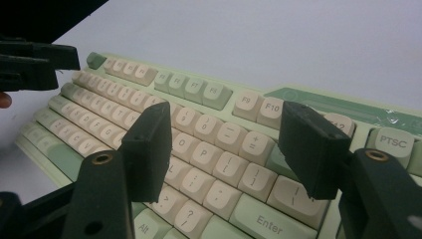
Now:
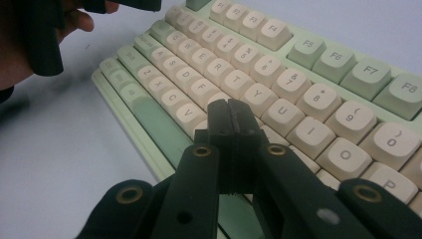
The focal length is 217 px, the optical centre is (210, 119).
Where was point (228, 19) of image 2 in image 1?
[115, 71]
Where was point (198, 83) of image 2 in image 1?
[94, 122]
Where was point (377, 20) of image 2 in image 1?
[226, 47]
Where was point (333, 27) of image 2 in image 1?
[200, 57]
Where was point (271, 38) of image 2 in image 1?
[141, 78]
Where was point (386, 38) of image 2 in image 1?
[231, 58]
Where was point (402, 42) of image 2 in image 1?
[240, 58]
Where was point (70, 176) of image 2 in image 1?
hidden
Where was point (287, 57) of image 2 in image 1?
[155, 88]
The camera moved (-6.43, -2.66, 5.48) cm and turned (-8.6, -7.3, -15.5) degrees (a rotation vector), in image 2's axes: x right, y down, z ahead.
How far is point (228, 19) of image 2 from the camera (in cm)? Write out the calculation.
Match in image 1: (115, 71)
Lens distortion: small
Without the rotation = (115, 71) rotated by (8.6, 7.3, 15.5) degrees = (163, 18)
Shift in x = 163 − 228 = -65 px
Pixels from centre = 163 − 210 = -47 px
Depth = (focal length × move right − pixels from centre × move ahead) / shift = (217 × (-6.43) − (-47) × 5.48) / (-65) = (-1395.31 − (-257.56)) / (-65) = -1137.75 / (-65) = 17.5 cm
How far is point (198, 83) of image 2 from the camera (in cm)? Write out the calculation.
Match in image 1: (94, 122)
Lens distortion: small
Without the rotation = (94, 122) rotated by (8.6, 7.3, 15.5) degrees = (133, 64)
Shift in x = 133 − 198 = -65 px
Pixels from centre = 133 − 210 = -77 px
Depth = (focal length × move right − pixels from centre × move ahead) / shift = (217 × (-6.43) − (-77) × 5.48) / (-65) = (-1395.31 − (-421.96)) / (-65) = -973.35 / (-65) = 15.0 cm
